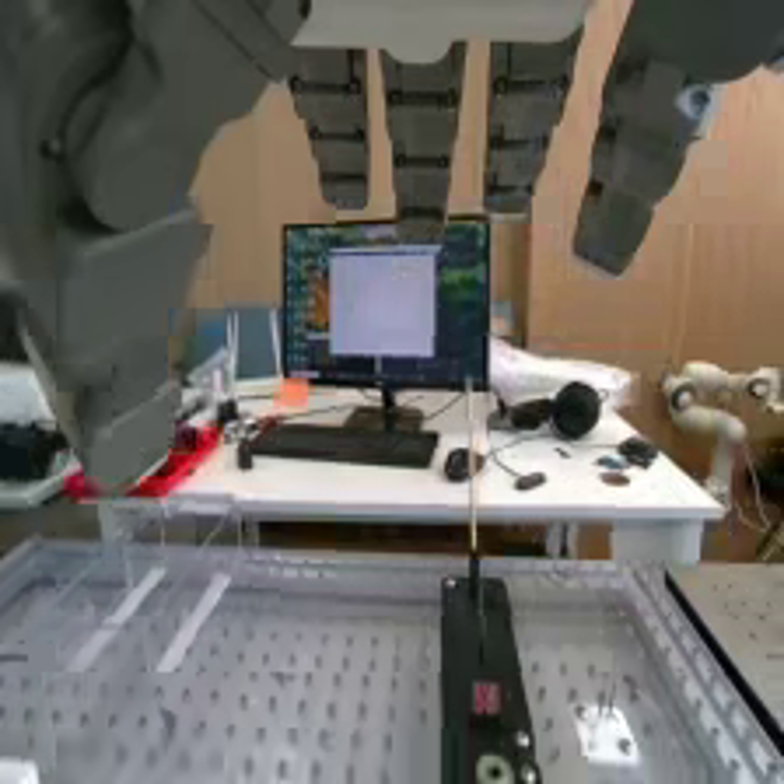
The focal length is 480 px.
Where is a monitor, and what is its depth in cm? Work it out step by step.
Pixel: (362, 306)
Endpoints: (285, 304), (488, 304)
Apparent span = 488 - 285 = 203 px
True span ≈ 53.9 cm
Distance from the camera = focal length · true span / apparent span = 480 · 53.9 / 203 = 127.4 cm
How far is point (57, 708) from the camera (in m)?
0.395
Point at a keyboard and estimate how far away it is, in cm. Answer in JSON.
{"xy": [299, 442], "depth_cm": 112.5}
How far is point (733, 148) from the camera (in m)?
2.544
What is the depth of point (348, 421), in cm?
126.4
